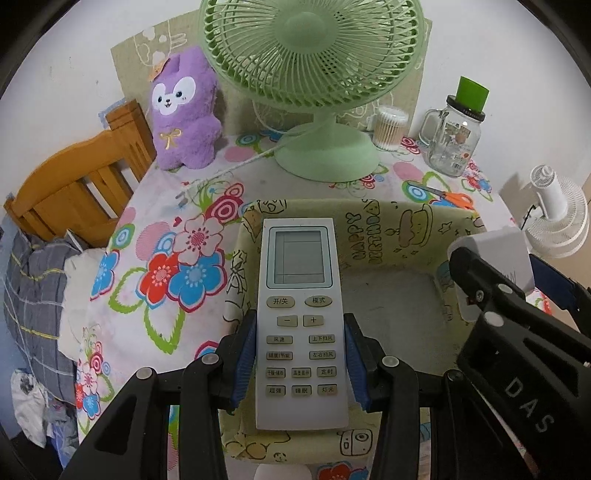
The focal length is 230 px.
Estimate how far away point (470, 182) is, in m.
0.325
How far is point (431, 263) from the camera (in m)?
0.202
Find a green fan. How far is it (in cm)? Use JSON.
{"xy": [331, 64], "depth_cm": 14.3}
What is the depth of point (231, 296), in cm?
11.7
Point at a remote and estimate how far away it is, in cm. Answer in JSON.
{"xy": [300, 382], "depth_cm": 9.1}
